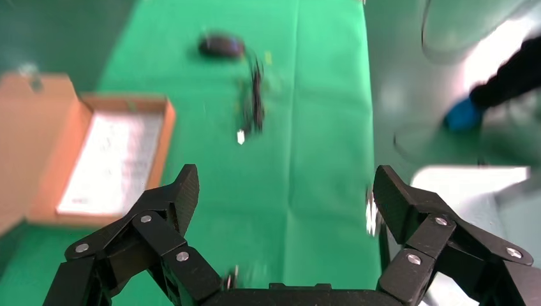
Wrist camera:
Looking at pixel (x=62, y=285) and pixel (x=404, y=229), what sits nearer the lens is pixel (x=62, y=285).
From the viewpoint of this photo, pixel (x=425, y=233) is 0.097 metres away.
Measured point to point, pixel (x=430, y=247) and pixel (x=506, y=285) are 0.022 metres apart.
